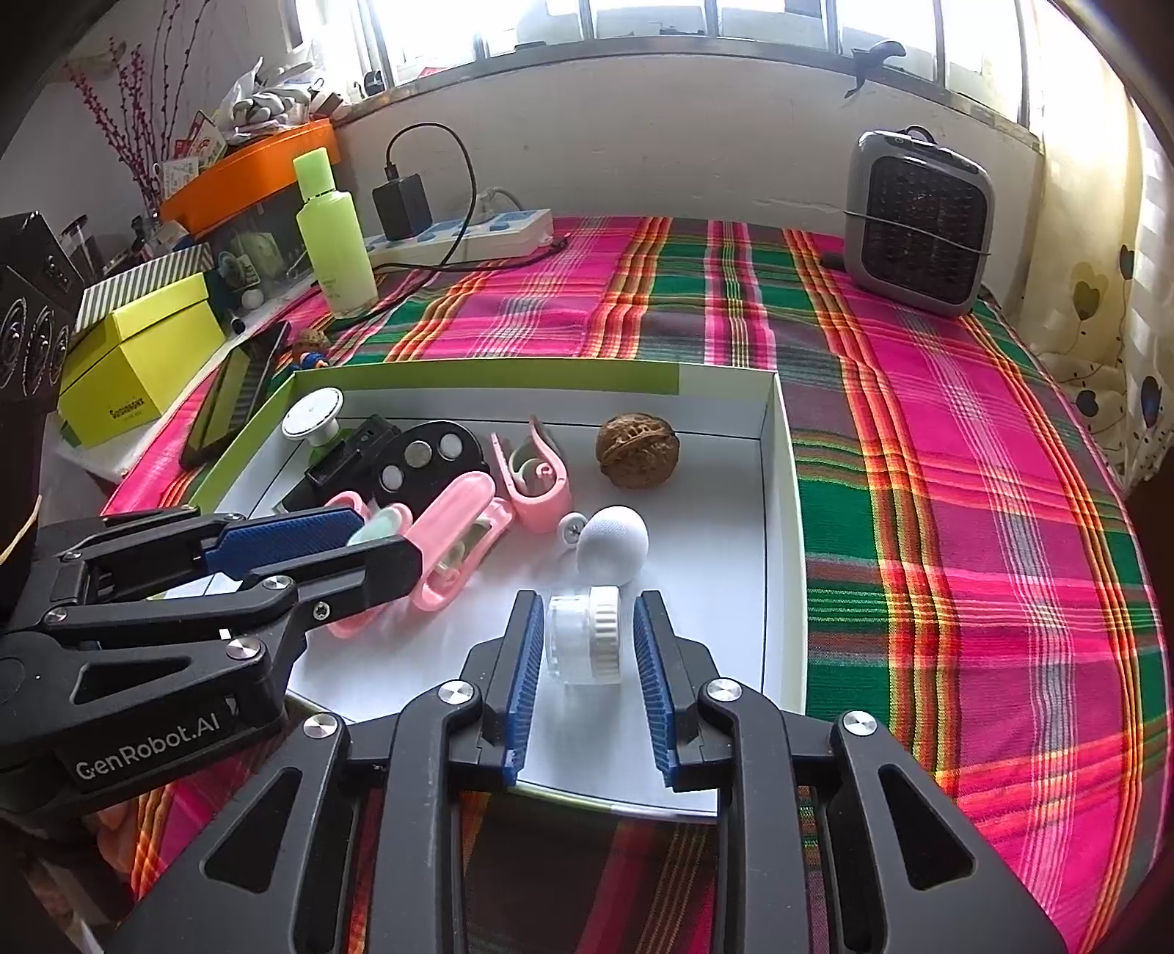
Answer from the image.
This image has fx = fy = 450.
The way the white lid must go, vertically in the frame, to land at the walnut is up.
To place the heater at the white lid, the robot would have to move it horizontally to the left in the image.
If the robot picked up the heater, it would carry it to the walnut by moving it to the left in the frame.
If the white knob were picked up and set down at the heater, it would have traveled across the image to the right.
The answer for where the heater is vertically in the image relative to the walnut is up.
